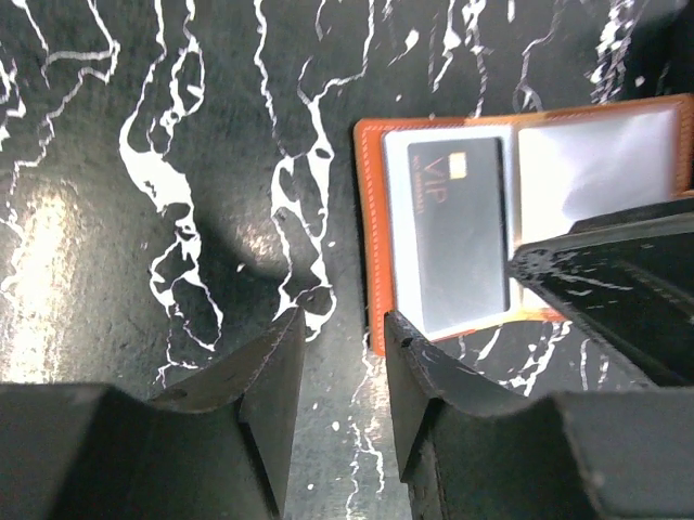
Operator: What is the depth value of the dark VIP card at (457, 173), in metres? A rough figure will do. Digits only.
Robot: 0.19
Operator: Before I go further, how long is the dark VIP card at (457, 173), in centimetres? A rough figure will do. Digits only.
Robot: 8
